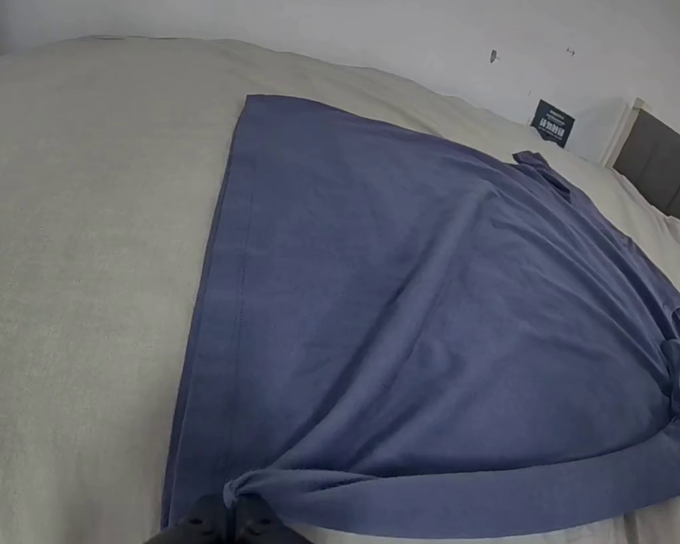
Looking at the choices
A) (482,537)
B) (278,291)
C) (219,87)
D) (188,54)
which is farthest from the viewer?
(188,54)

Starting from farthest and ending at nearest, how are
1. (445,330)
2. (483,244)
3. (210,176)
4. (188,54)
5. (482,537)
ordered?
(188,54) → (483,244) → (210,176) → (445,330) → (482,537)

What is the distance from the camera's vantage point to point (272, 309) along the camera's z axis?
19.6 centimetres

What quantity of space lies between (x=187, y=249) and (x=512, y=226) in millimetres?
311

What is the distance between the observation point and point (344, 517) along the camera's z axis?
129 mm

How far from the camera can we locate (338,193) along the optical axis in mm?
308

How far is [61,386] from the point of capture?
12.6 cm

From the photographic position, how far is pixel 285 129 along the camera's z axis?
0.386 meters

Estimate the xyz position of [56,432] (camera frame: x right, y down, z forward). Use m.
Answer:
(-0.113, 0.063, 0.111)

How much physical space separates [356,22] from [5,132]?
38.42 inches

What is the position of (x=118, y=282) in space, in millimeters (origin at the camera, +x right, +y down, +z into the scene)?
(-118, 3, 179)

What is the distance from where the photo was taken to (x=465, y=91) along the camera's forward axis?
1116 millimetres

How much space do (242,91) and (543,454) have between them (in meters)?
0.526

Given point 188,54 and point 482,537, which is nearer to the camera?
point 482,537

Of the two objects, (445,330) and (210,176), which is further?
(210,176)

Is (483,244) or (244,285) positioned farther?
(483,244)

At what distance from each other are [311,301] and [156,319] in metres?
0.085

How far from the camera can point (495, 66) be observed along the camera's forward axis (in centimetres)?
107.4

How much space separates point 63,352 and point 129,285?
5.3cm

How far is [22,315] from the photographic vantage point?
0.470 feet

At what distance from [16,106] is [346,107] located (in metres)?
0.456

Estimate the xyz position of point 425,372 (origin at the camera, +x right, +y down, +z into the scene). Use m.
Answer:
(0.048, 0.053, 0.200)

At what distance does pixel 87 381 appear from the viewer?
0.133m
